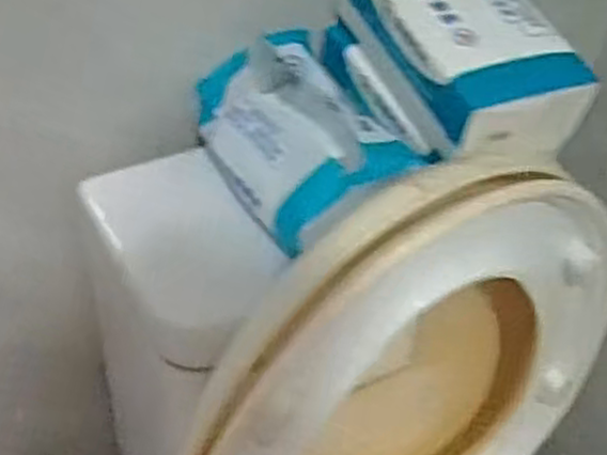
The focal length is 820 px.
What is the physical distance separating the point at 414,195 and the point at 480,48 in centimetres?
12.1

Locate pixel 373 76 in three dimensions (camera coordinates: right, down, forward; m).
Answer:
(0.046, -0.100, 0.544)

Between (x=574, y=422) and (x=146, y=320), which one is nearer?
(x=146, y=320)

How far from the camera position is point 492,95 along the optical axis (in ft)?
1.51

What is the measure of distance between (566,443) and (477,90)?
28.47 inches

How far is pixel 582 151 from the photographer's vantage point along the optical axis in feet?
3.17

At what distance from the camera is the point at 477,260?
0.45m

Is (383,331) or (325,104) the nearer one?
(383,331)

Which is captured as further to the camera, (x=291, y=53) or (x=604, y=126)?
(x=604, y=126)

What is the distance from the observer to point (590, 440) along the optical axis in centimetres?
102.9

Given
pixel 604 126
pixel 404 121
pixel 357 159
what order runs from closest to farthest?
pixel 357 159, pixel 404 121, pixel 604 126

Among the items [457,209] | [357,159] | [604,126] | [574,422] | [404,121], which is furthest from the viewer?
[574,422]

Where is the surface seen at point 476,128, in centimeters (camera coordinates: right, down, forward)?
(9.6, -5.5, 46.1)

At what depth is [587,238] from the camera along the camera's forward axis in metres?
0.52

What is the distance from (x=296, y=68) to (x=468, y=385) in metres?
0.32

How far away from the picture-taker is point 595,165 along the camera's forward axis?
962 millimetres

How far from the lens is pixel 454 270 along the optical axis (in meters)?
0.45

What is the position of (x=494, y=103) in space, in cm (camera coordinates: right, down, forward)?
(10.6, -6.9, 45.9)

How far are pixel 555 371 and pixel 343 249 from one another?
1.083 feet

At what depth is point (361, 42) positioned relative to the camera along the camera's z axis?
55.1cm

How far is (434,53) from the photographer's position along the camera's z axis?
1.551 ft

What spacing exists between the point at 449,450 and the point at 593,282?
240 millimetres

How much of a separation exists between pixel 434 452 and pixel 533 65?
38.4 centimetres
